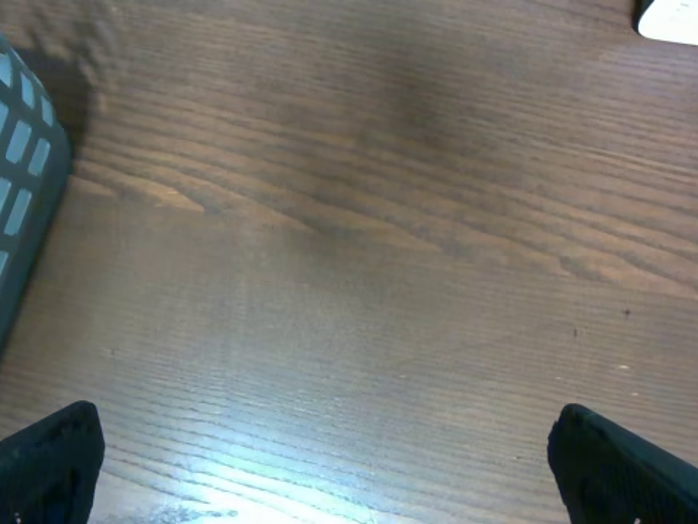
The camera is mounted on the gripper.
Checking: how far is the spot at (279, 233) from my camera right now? It's 12.6in away.
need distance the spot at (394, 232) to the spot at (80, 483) Somewhere around 10.1in.
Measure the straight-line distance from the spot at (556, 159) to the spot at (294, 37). 8.2in or so.
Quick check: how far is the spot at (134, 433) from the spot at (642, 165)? My estimate is 15.4in.
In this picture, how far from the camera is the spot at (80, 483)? 3.6in from the camera.
